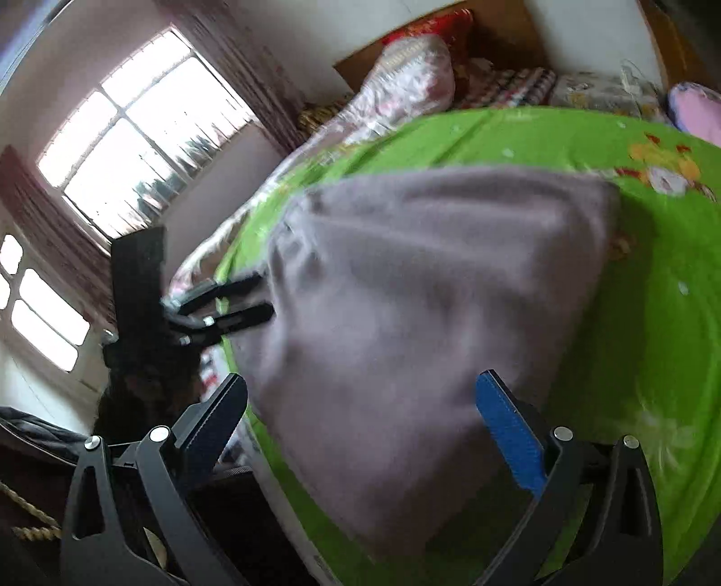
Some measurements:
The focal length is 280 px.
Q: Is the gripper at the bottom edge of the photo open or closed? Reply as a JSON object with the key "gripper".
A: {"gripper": "open"}
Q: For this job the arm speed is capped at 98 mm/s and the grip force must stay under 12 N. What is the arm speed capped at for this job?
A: The arm speed is capped at 98 mm/s.
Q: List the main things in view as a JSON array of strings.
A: ["grey cloth", "bed", "green sheet", "pillows", "windows", "curtains", "robot gripper"]
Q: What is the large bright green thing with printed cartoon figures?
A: It is a sheet spread over a bed.
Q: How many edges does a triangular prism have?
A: Nine edges
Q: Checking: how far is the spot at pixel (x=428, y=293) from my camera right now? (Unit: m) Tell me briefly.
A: 0.140 metres from the camera.
